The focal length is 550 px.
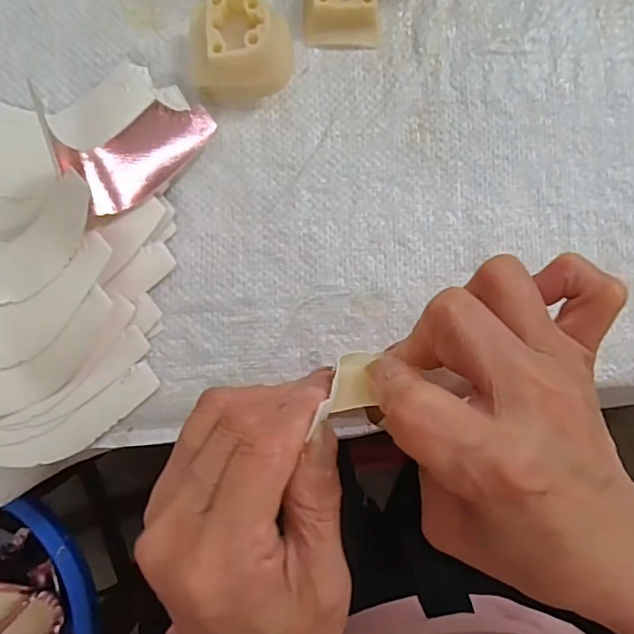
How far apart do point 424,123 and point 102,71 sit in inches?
6.33

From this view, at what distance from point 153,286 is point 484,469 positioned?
18.1 centimetres

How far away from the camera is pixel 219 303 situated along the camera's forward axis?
272 mm

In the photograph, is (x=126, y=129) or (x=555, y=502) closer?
(x=555, y=502)

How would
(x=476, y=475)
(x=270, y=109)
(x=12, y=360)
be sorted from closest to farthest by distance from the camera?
(x=476, y=475) < (x=12, y=360) < (x=270, y=109)

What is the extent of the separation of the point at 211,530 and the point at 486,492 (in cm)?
7.9

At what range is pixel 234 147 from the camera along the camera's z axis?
28.4 centimetres

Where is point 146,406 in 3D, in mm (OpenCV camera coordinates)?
(-81, 44, 264)

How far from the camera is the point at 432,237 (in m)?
0.282

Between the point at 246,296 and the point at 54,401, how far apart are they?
10.1 centimetres

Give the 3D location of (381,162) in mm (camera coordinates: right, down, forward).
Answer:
(33, -77, 286)

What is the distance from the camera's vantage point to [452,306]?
0.554ft

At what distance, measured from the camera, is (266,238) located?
0.912 feet

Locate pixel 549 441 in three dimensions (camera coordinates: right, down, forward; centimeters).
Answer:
(6.8, 3.7, 15.6)

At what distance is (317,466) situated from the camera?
0.173 meters

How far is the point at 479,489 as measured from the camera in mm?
152

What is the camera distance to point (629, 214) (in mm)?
287

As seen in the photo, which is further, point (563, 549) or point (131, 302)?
point (131, 302)

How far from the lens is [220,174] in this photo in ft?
0.926

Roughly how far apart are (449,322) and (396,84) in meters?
0.170

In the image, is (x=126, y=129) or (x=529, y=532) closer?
(x=529, y=532)

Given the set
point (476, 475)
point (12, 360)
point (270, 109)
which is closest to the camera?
point (476, 475)

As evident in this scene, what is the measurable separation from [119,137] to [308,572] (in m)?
0.209
